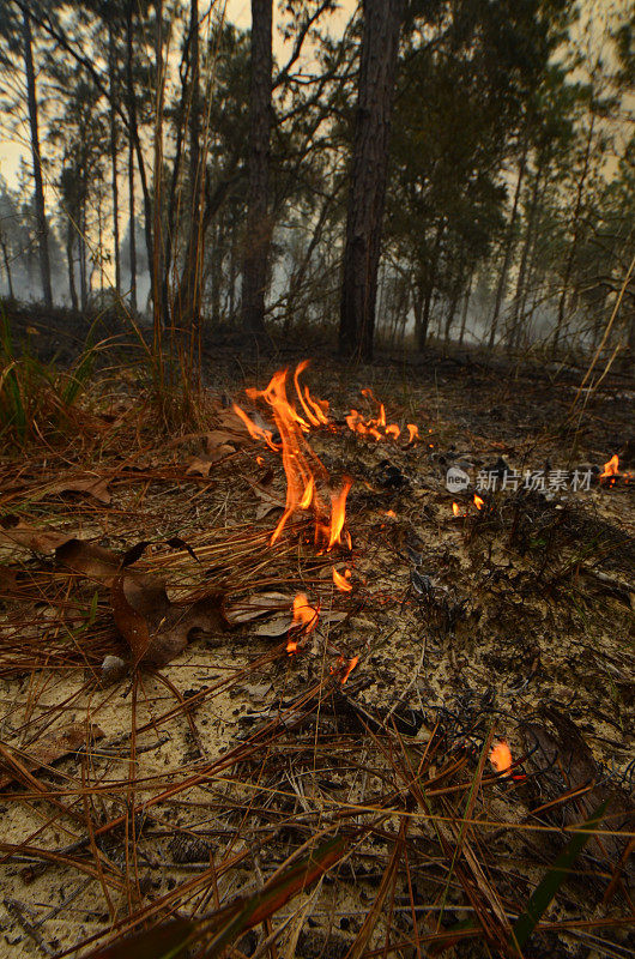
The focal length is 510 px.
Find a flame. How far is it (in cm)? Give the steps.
Pixel: (290, 447)
Endpoints: (273, 375), (302, 507)
Apparent span = √((302 - 273)² + (507 - 375)²) = 135 px
Physical span ≈ 17.1 cm
Distance from the camera = focal length × physical span / apparent span = 510 × 17.1 / 135 = 64.6 cm
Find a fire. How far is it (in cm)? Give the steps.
Pixel: (306, 458)
Endpoints: (296, 367), (334, 544)
Apparent span = √((334 - 296)² + (544 - 367)²) = 181 px
Physical span ≈ 24.3 cm
Distance from the camera = focal length × physical span / apparent span = 510 × 24.3 / 181 = 68.5 cm
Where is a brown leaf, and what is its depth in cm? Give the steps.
Pixel: (158, 619)
Endpoints: (113, 608), (224, 628)
Apparent span = √((224 - 113)² + (628 - 608)²) = 113 px
Physical span ≈ 8.1 cm
Distance from the camera = focal length × physical span / apparent span = 510 × 8.1 / 113 = 36.6 cm
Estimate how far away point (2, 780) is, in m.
0.288
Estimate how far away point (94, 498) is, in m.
0.526
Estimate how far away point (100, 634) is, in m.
0.365
